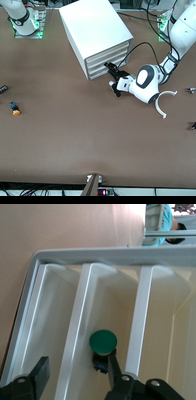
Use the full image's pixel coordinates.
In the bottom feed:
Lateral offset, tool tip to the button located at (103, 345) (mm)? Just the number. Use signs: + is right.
+29
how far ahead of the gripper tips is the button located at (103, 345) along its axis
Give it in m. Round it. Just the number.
0.05
